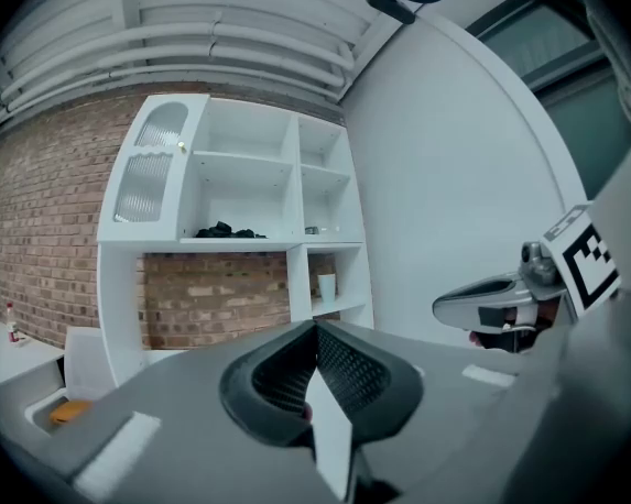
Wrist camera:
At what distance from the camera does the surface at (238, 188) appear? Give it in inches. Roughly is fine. 29
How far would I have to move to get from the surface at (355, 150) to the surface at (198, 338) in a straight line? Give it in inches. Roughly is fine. 63
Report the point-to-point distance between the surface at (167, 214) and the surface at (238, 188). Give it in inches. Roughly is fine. 15
